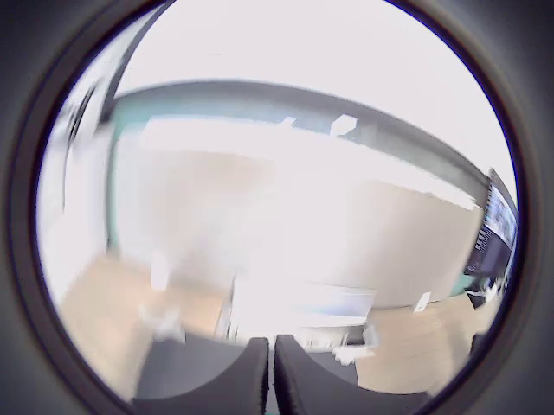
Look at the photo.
* **point column 351, row 173 observed depth:** 40.4 centimeters
* **farther from viewpoint point column 325, row 111 vs point column 243, row 287:** Point column 243, row 287
* **nearer to lens (point column 302, row 360 / point column 291, row 144):** Point column 302, row 360
* **far object point column 293, row 351 vs point column 380, row 353:** Point column 380, row 353
* **point column 293, row 351 / point column 243, row 287 distance:** 44.9 centimeters
